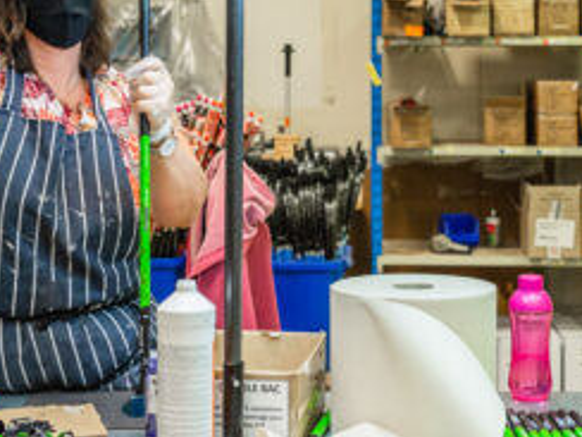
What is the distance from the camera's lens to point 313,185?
3.62 meters

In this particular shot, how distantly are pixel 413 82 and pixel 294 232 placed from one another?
1.25 meters

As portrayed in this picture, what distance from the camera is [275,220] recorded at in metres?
3.64

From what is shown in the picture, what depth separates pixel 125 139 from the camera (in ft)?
6.90

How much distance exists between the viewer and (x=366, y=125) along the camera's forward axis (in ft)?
15.1

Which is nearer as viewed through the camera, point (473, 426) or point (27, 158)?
point (473, 426)

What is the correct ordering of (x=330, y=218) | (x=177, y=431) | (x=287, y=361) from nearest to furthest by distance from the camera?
(x=177, y=431)
(x=287, y=361)
(x=330, y=218)

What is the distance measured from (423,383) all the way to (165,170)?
811 millimetres

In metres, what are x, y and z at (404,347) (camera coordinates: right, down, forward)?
(0.16, 0.18, 1.44)

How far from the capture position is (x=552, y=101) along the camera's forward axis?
12.9 feet

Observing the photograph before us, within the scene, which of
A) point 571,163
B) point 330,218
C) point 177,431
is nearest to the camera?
point 177,431

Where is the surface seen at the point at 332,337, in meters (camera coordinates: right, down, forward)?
(0.07, 0.18, 1.55)

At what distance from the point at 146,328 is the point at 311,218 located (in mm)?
1922

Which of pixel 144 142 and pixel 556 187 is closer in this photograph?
pixel 144 142

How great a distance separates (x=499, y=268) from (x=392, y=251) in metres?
0.61

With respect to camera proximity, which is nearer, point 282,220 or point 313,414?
point 313,414

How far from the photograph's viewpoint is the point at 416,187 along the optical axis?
180 inches

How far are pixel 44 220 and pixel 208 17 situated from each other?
258cm

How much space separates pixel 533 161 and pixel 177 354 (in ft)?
11.1

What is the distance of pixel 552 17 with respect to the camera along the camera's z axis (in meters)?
3.88

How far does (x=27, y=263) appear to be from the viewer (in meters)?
1.98

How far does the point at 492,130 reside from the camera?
3993mm

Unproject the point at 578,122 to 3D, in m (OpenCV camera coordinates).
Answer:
(1.17, -0.39, 3.98)
